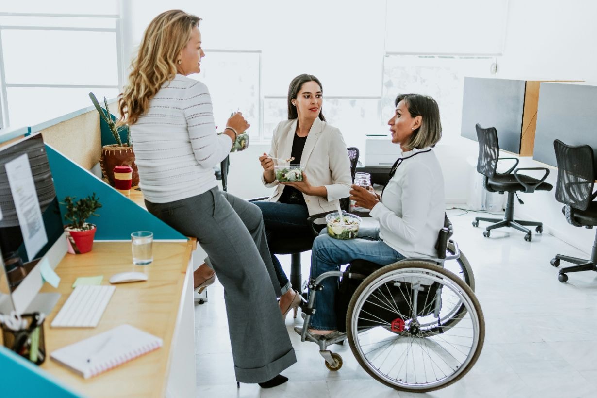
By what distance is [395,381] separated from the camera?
2.46 meters

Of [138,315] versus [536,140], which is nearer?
[138,315]

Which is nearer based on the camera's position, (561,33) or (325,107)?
(561,33)

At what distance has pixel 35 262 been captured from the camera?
1.53 meters

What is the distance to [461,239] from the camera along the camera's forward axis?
15.8 ft

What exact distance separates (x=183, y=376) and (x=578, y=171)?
9.78ft

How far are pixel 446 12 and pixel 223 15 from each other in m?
2.19

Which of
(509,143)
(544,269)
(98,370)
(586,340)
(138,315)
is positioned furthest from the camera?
(509,143)

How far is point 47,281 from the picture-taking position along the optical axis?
62.9 inches

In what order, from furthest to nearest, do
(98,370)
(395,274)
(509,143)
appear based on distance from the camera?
(509,143)
(395,274)
(98,370)

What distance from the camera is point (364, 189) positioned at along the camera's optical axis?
2.54 metres

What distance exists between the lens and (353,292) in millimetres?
2463

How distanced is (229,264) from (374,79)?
4038 mm

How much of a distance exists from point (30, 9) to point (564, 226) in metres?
5.06

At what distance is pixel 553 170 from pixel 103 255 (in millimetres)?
4254

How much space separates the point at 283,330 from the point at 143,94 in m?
1.12

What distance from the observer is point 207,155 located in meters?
2.02

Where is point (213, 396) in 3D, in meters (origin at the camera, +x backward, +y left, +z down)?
(-2.47, 0.36, 0.83)

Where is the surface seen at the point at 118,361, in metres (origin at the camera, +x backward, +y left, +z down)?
(-1.23, 0.38, 0.34)

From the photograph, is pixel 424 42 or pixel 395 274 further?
pixel 424 42

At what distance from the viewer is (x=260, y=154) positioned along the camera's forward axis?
18.4 ft

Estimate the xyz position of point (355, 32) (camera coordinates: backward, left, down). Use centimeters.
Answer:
(-570, -55, -161)

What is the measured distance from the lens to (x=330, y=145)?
10.2 feet
